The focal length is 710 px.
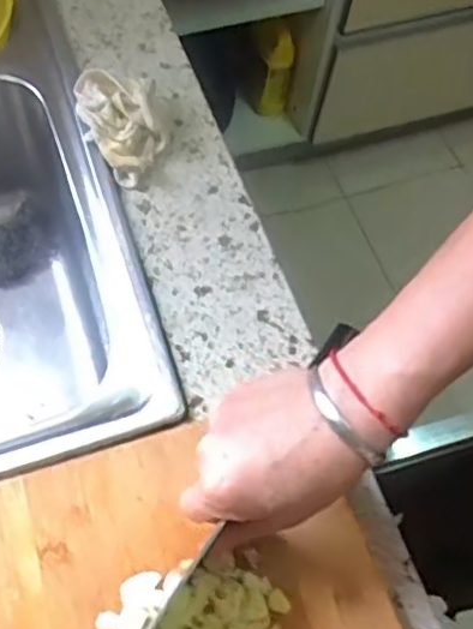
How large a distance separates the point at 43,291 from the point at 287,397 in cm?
45.6

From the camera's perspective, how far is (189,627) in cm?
43.9

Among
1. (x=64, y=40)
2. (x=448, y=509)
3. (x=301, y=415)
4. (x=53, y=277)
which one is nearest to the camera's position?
(x=301, y=415)

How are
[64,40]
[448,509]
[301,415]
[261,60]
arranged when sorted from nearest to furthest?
[301,415] < [448,509] < [64,40] < [261,60]

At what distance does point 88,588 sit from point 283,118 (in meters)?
1.202

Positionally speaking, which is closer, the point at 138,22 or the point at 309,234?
the point at 138,22

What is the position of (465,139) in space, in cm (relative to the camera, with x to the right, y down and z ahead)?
(54.5, -41.9, 169.4)

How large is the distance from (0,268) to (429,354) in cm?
55.2

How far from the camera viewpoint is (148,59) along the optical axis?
66.4 cm

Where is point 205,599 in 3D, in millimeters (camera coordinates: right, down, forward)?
(-19, 170, 449)

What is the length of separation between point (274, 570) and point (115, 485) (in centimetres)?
11.3

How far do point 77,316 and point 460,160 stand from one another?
130.2 centimetres

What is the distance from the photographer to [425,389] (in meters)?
0.361

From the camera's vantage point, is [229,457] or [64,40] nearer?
[229,457]

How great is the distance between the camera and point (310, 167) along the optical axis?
1603 mm

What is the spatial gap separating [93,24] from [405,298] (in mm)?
475

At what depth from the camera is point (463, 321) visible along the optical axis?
34.9 centimetres

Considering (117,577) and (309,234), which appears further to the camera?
(309,234)

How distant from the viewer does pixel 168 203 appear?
601 millimetres

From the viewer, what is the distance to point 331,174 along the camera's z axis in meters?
1.627

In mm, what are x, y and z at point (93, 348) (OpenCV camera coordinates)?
(-147, 34, 725)

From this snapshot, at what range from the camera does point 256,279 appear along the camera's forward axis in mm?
576

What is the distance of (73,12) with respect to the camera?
0.685 metres
